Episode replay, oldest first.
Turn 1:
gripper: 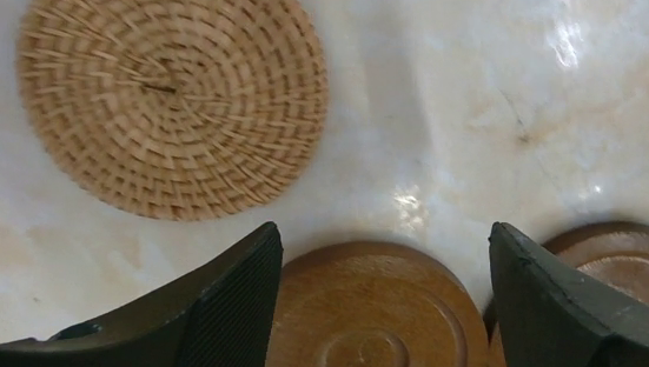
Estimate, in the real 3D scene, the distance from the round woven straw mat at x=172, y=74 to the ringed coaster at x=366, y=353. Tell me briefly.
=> Around 13.2 cm, point to point.
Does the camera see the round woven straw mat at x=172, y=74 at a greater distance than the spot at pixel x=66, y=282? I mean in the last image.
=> No.
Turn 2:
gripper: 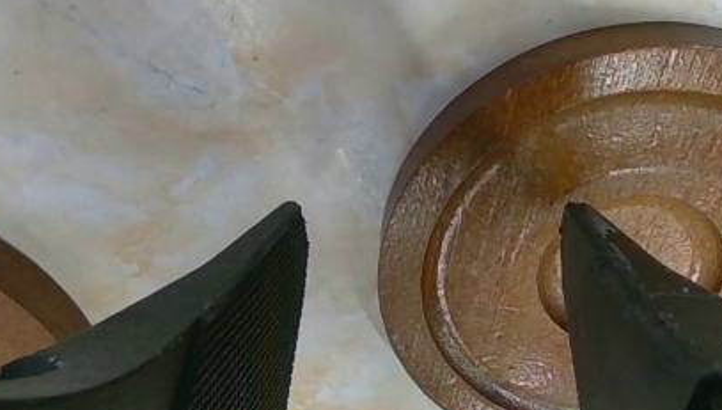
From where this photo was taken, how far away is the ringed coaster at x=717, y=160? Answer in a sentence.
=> I'd estimate 14.2 cm.
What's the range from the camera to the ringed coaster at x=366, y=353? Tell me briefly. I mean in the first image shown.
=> 21.2 cm or so.
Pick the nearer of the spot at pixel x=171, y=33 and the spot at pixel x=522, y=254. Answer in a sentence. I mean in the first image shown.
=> It's the spot at pixel x=522, y=254.
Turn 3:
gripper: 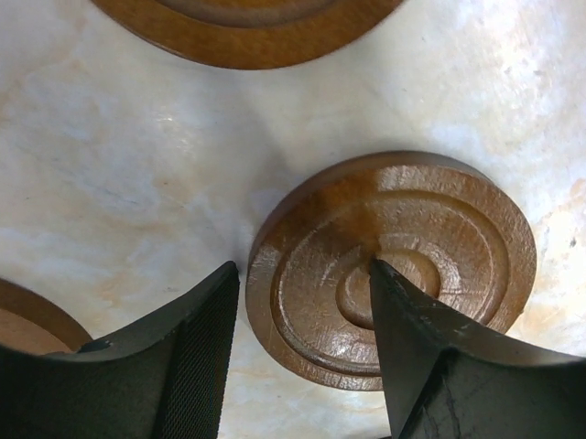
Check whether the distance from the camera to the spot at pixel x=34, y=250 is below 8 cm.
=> No.
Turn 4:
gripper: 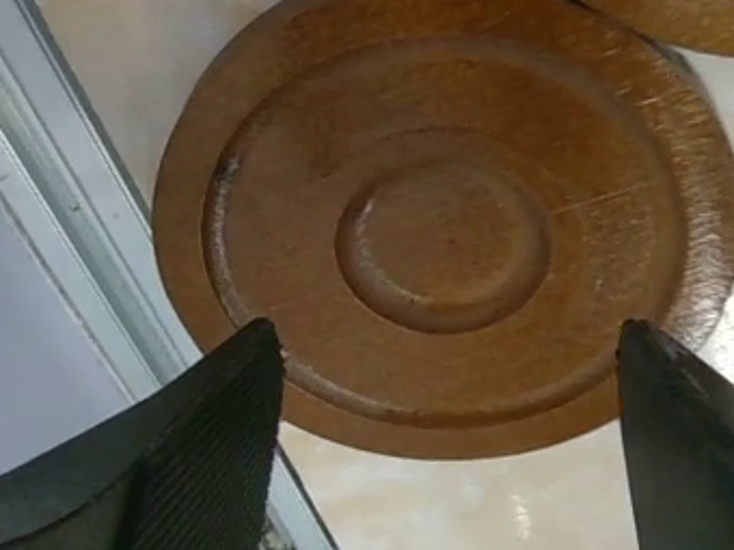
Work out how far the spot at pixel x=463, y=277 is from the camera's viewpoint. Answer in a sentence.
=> I'd estimate 18.2 cm.
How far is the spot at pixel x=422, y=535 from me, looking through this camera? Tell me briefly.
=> Approximately 24.5 cm.
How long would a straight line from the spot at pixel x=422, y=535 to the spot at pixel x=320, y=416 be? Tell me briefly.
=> Somewhere around 5.9 cm.
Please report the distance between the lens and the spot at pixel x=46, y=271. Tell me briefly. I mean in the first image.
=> Around 20.2 cm.
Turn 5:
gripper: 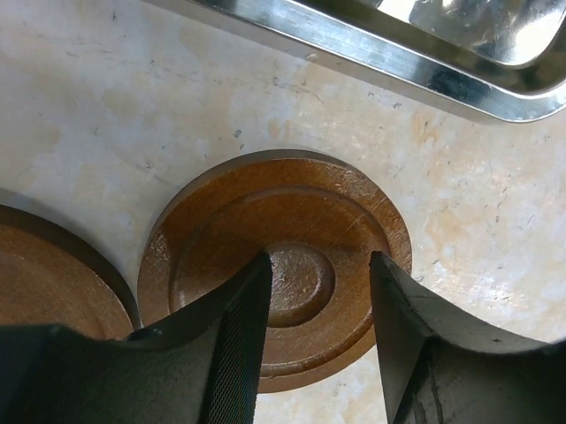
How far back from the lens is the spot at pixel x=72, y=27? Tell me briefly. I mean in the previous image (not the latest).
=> Estimated at 16.4 cm.
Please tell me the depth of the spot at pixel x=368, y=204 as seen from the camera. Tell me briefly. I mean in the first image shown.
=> About 19.8 cm from the camera.
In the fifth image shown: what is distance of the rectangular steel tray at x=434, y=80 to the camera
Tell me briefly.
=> Looks like 12.8 cm.
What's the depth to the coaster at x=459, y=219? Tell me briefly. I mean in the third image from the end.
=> Somewhere near 13.7 cm.
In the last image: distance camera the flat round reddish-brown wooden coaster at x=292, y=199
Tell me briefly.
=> Estimated at 13.9 cm.
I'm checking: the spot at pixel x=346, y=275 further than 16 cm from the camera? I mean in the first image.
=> Yes.
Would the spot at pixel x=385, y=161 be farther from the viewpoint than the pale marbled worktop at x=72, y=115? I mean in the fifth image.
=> Yes.
